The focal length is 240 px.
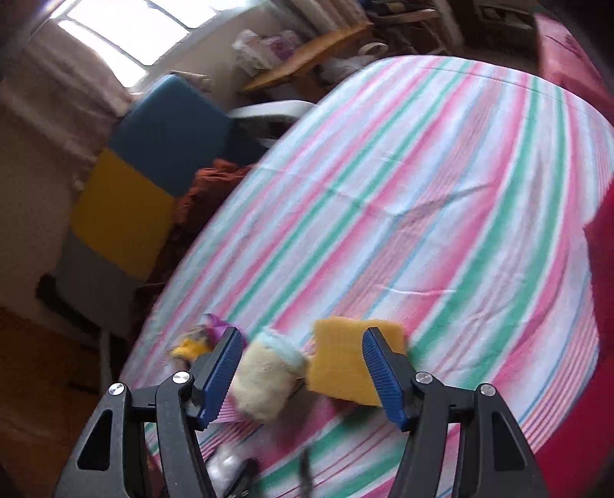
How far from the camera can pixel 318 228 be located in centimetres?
25.9

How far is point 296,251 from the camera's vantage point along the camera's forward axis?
263 millimetres

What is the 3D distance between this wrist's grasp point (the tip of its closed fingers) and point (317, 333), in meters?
0.038

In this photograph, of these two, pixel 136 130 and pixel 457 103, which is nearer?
pixel 457 103

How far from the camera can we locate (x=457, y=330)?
139mm

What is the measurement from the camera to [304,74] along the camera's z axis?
1.928 feet

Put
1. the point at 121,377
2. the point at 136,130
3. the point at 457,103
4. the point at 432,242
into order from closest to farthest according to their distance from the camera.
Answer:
the point at 432,242 → the point at 457,103 → the point at 121,377 → the point at 136,130

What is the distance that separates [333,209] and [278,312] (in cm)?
12.8

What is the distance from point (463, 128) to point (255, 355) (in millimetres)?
328

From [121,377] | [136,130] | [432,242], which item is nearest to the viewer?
[432,242]

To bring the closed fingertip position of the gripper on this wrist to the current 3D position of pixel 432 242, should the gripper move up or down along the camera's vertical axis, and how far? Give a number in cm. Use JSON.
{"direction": "up", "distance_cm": 5.7}

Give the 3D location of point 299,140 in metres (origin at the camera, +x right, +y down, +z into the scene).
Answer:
(-0.004, -0.218, 0.364)

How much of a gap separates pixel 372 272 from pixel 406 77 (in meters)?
0.376

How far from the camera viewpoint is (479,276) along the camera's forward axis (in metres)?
0.142

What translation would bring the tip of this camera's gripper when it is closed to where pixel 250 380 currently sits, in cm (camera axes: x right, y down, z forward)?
(-4.2, 5.5, 4.3)

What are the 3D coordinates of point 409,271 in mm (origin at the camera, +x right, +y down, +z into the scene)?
(89, 3, 180)

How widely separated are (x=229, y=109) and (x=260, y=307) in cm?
115.3

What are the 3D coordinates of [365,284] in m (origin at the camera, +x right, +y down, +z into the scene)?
(0.055, 0.015, 0.200)

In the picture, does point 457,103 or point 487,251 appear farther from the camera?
point 457,103

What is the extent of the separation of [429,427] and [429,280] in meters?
0.139

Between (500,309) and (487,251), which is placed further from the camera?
(487,251)

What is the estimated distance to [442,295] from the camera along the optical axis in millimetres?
156

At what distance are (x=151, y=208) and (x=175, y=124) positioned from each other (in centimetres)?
33.7

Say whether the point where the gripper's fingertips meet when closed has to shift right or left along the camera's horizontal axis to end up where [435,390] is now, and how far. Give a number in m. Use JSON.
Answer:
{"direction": "right", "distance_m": 0.045}

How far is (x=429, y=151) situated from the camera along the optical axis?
211 millimetres

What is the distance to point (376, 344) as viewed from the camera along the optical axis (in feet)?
0.327

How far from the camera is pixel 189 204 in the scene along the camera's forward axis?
459mm
